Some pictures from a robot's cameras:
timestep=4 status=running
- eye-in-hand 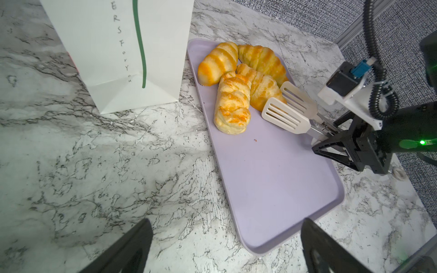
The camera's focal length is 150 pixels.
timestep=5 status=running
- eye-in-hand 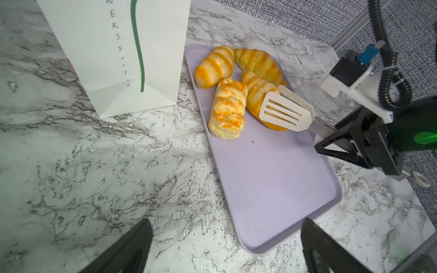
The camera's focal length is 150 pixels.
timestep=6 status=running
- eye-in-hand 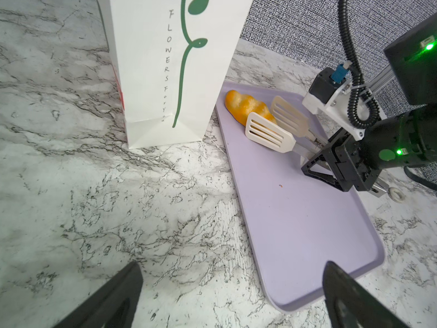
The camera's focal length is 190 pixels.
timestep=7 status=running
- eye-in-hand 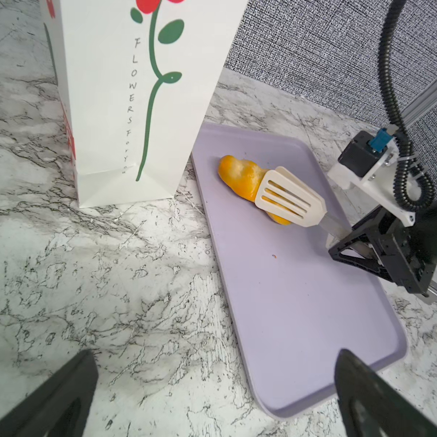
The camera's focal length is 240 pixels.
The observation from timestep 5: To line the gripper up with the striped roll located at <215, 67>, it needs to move 1.4 cm left.
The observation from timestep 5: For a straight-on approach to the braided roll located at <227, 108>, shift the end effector 0.8 cm right and 1.8 cm up.
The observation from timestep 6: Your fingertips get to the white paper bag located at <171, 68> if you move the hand 5.6 cm left, 8.6 cm up and 14.6 cm forward.
